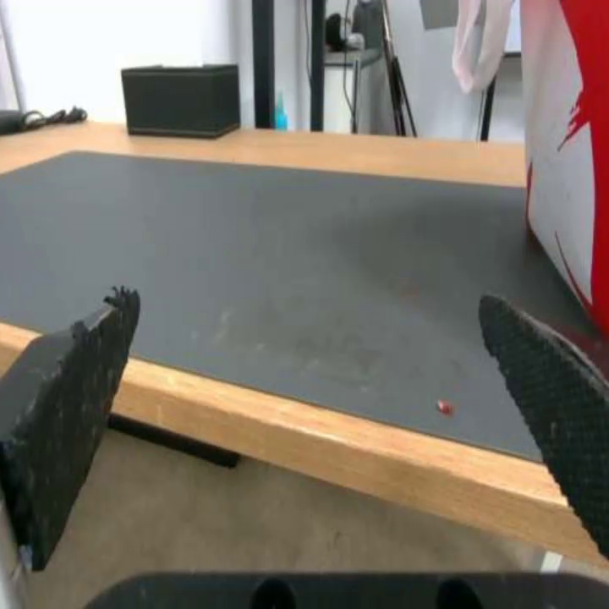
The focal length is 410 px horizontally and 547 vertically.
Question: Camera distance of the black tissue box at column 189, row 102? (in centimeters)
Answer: 78.8 cm

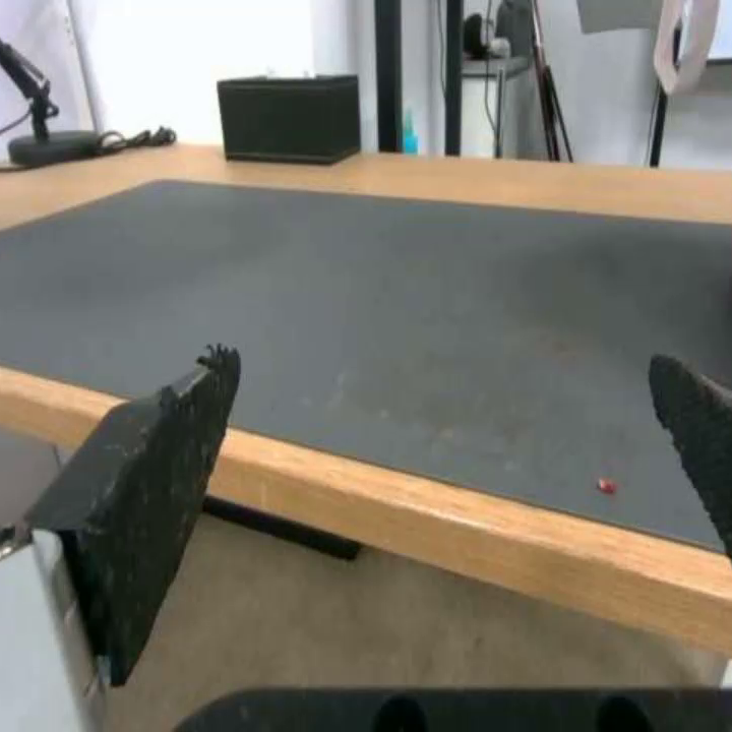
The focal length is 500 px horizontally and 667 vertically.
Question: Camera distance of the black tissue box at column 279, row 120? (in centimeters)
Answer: 79.7 cm

